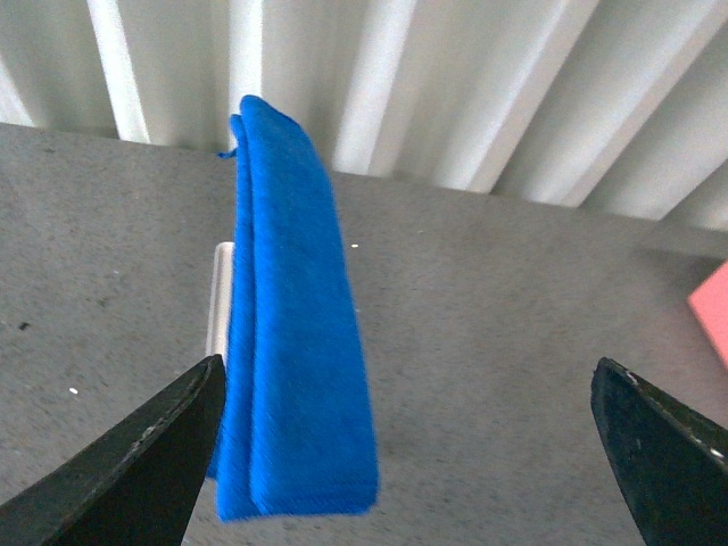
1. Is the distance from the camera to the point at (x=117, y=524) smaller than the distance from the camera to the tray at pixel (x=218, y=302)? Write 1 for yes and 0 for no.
1
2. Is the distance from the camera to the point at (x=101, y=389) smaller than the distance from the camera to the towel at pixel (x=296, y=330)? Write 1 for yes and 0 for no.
0
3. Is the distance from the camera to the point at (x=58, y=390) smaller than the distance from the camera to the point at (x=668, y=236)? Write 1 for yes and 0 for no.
1
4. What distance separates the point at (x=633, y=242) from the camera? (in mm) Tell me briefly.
Approximately 696 millimeters.
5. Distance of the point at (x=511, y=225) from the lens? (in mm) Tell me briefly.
Approximately 655 millimeters.
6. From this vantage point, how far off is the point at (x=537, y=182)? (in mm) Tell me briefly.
I'd estimate 688 millimeters.
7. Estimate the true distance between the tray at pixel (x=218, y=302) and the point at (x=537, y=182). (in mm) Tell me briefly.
approx 501 millimeters
